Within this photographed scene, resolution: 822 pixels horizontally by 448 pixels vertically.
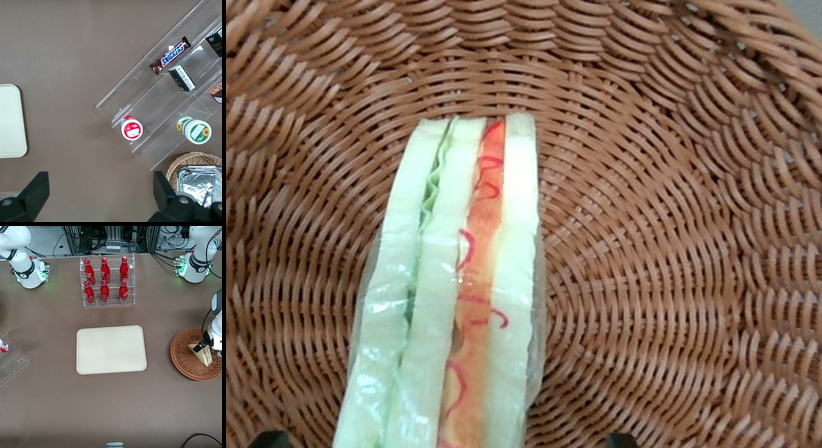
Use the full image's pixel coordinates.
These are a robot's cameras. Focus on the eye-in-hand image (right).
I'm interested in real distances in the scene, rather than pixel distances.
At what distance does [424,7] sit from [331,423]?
0.181m

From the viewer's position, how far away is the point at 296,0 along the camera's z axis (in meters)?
0.180

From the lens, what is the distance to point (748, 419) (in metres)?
0.228

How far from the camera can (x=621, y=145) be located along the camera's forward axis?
8.87 inches

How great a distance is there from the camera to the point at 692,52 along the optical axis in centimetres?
19.9

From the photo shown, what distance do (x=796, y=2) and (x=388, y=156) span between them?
0.607 feet

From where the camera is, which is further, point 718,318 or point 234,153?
point 718,318

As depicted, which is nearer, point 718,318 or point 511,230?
point 511,230

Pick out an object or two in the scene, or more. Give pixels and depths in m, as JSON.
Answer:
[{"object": "sandwich", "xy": [454, 347], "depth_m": 0.142}, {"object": "basket", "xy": [708, 208], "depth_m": 0.233}]

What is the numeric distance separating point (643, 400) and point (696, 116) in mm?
123

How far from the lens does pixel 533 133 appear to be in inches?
7.65

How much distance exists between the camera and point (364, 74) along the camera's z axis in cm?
21.7

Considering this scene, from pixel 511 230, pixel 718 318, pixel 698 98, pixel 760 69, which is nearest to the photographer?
pixel 511 230

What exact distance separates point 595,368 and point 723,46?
0.136m

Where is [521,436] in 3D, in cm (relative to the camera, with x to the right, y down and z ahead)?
(-0.1, 5.5, 13.6)

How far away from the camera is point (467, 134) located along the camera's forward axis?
192mm

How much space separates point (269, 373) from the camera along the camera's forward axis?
0.750 feet

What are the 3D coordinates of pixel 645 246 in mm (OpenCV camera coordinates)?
(51, 10, 230)
